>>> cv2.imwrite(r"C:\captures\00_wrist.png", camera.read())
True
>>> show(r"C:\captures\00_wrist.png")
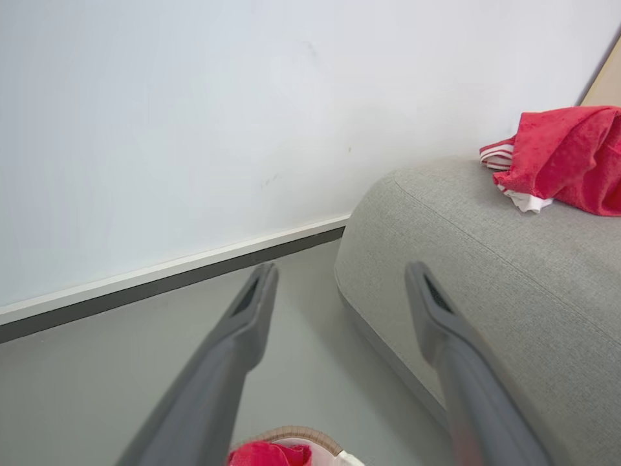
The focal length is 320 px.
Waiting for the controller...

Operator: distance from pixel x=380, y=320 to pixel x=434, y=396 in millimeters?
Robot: Approx. 129 mm.
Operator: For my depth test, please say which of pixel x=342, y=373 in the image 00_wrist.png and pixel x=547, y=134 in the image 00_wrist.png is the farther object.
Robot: Pixel x=342, y=373 in the image 00_wrist.png.
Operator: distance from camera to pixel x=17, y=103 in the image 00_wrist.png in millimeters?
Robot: Approx. 372 mm.
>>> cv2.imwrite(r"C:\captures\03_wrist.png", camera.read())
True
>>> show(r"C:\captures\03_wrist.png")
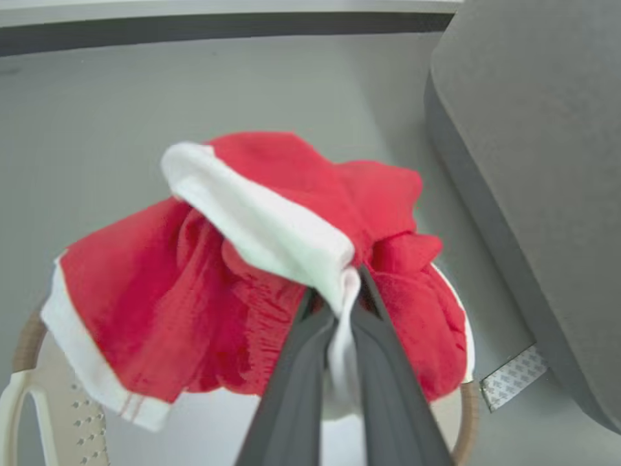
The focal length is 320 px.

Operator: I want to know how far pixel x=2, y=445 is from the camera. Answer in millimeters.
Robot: Approx. 160 mm.
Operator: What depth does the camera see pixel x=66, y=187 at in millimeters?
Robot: Approx. 386 mm.
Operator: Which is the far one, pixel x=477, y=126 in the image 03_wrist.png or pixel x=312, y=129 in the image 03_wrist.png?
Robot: Pixel x=312, y=129 in the image 03_wrist.png.
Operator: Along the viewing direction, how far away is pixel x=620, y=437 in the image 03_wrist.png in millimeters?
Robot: Approx. 400 mm.
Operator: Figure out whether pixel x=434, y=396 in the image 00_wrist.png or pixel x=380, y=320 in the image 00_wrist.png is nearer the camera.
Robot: Pixel x=434, y=396 in the image 00_wrist.png.
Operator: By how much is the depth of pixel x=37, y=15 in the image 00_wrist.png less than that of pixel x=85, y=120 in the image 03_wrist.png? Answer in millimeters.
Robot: 80 mm.
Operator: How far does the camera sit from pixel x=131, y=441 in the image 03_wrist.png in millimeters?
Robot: Approx. 266 mm.
